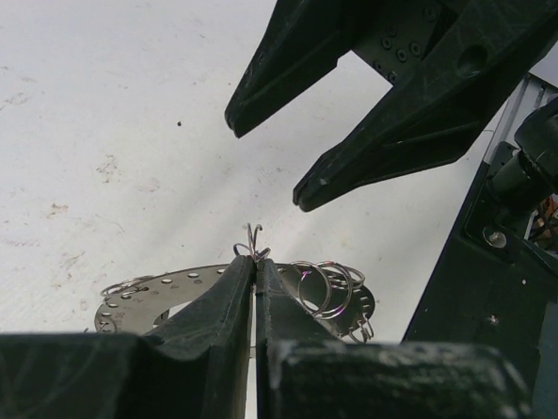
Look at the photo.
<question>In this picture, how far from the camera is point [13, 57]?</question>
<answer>49.1 centimeters</answer>
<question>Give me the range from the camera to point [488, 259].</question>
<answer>47.3 centimeters</answer>
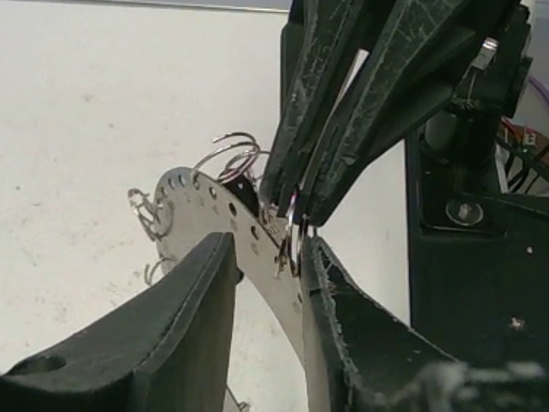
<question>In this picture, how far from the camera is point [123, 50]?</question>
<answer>70.1 centimeters</answer>
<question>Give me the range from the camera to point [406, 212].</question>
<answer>53.4 centimeters</answer>
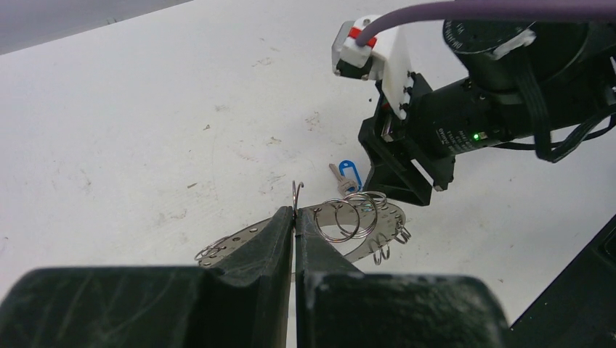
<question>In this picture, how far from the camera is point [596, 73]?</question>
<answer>17.6 centimeters</answer>
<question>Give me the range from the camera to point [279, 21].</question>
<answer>56.8 centimeters</answer>
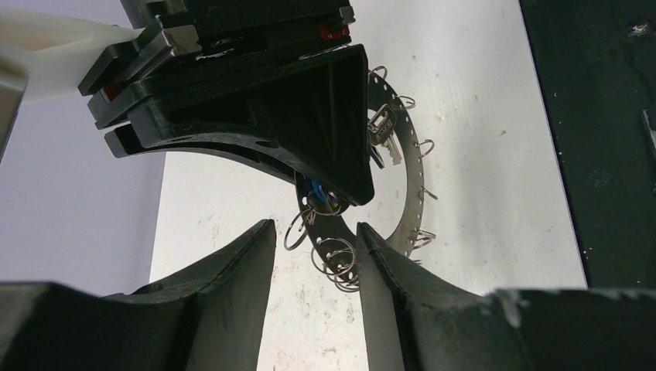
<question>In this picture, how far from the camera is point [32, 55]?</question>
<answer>8.4 centimeters</answer>
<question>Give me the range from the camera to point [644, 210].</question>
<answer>25.3 centimeters</answer>
